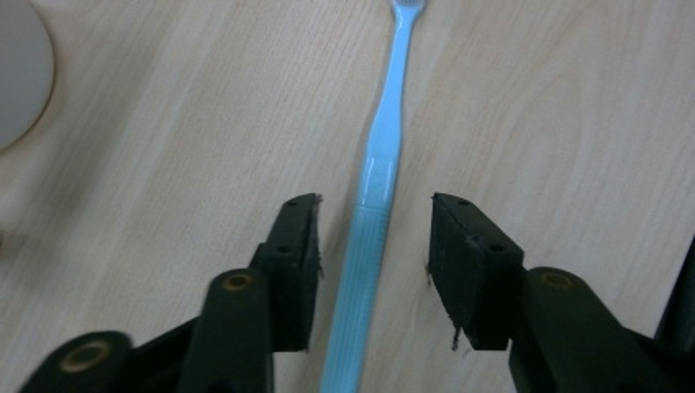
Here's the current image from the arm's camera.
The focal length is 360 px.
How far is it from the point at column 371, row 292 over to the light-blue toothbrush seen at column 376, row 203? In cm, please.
Somewhere around 3.2 centimeters.
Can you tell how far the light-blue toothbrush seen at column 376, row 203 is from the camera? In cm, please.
Its depth is about 12.5 centimeters.
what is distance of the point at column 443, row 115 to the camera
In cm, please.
I'd say 13.1 centimeters.
